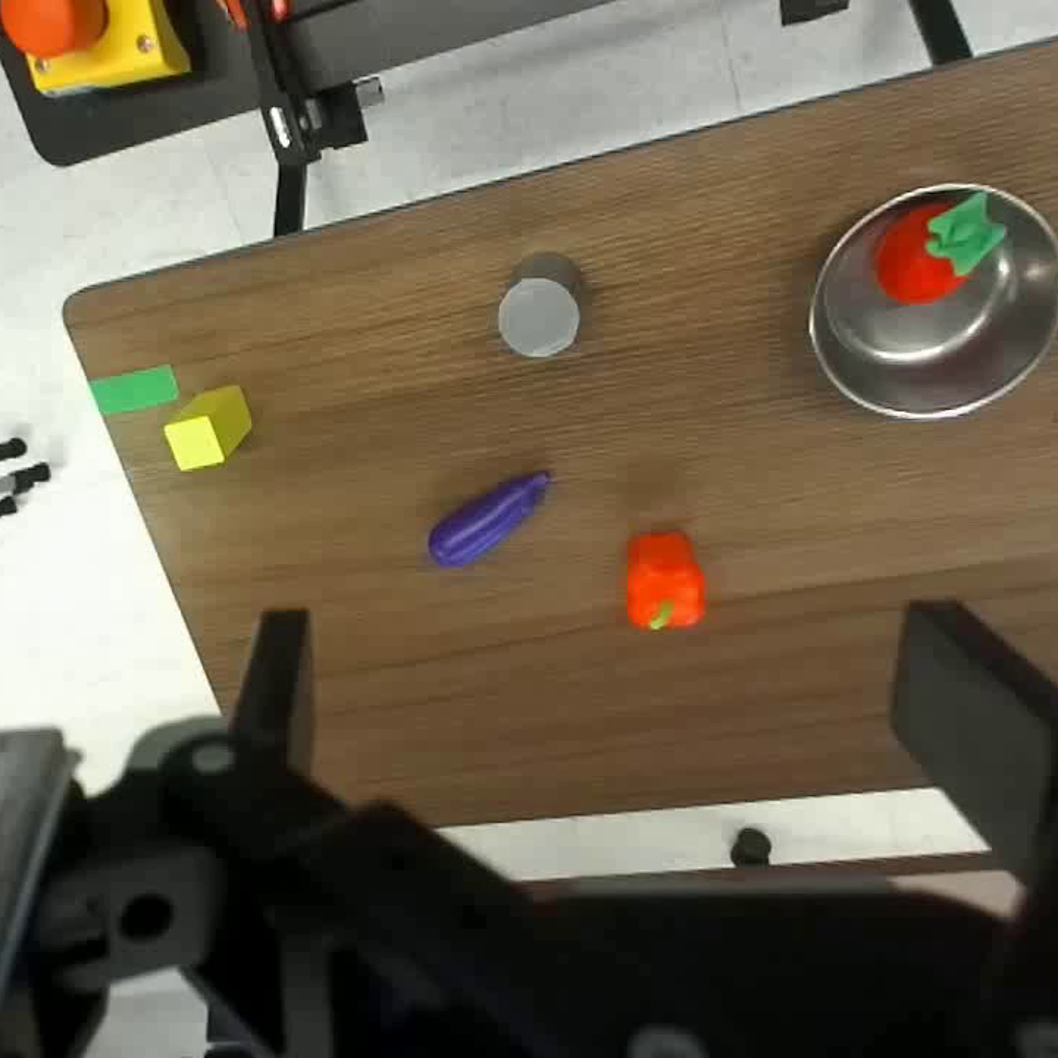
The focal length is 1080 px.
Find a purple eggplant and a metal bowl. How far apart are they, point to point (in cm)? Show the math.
Purple eggplant: at (490, 517), depth ≈ 66.2 cm
Metal bowl: at (938, 373), depth ≈ 58.7 cm
Difference in the image plane ≈ 25.1 cm
Depth difference = 66.2 − 58.7 = 7.5 cm
Straight-line distance = √(difference in the image plane² + depth difference²) = √(25.1² + 7.5²) = 26.2 cm
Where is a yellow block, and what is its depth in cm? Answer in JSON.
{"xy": [209, 428], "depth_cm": 63.5}
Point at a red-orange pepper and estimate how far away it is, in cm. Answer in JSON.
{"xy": [664, 579], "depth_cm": 63.4}
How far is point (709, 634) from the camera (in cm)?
69.6
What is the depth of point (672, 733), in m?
0.733
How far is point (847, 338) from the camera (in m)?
0.590
